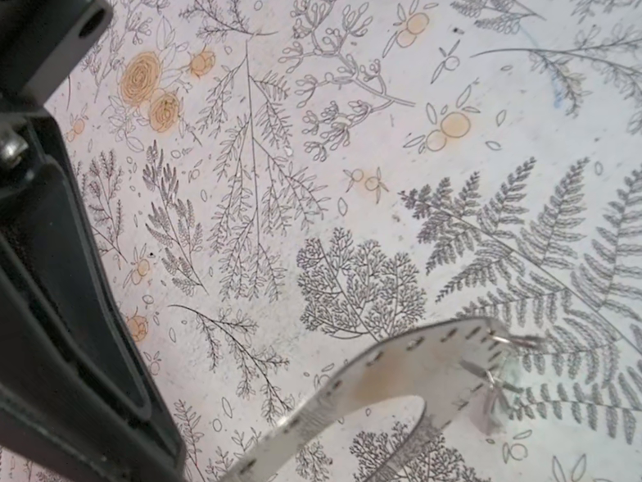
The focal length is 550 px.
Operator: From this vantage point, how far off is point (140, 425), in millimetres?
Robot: around 98 mm
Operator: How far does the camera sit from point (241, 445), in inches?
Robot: around 11.9 in
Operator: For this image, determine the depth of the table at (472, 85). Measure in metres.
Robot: around 0.301 m
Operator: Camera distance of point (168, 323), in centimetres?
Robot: around 33.7 cm
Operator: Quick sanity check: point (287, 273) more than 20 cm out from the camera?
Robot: yes
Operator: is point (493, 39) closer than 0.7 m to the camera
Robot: yes
